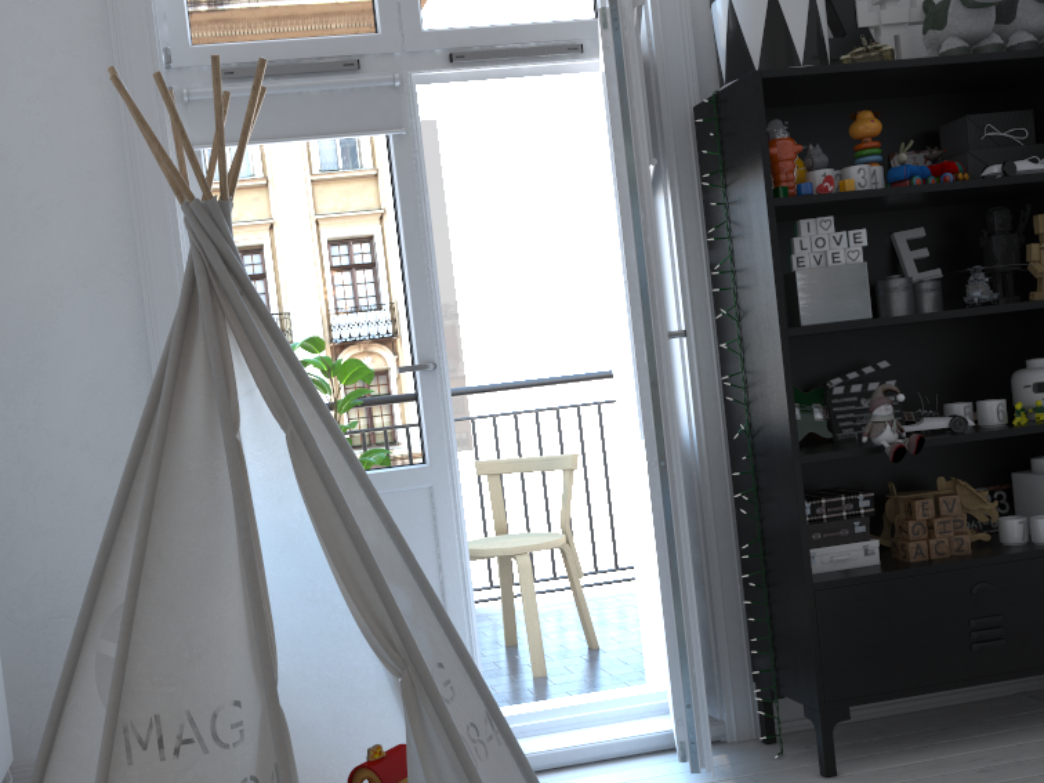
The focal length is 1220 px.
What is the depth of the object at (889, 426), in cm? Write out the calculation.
Edge pixels: (880, 383), (914, 454)
Real size ≈ 18.8 cm
Apparent size = √((914 - 880)² + (454 - 383)²) = 79 px
Depth = focal length · real size / apparent size = 1220 · 18.8 / 79 = 290.3 cm
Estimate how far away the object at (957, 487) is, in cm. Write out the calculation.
Edge pixels: (882, 517), (998, 511)
Real size ≈ 30.2 cm
Apparent size = √((998 - 882)² + (517 - 511)²) = 116 px
Depth = focal length · real size / apparent size = 1220 · 30.2 / 116 = 317.6 cm
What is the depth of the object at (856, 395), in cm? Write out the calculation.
Edge pixels: (859, 368), (858, 438)
Real size ≈ 18.4 cm
Apparent size = √((859 - 858)² + (438 - 368)²) = 70 px
Depth = focal length · real size / apparent size = 1220 · 18.4 / 70 = 320.7 cm
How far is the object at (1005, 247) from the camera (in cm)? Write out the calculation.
Edge pixels: (1027, 204), (1010, 302)
Real size ≈ 25.8 cm
Apparent size = √((1027 - 1010)² + (302 - 204)²) = 99 px
Depth = focal length · real size / apparent size = 1220 · 25.8 / 99 = 317.9 cm
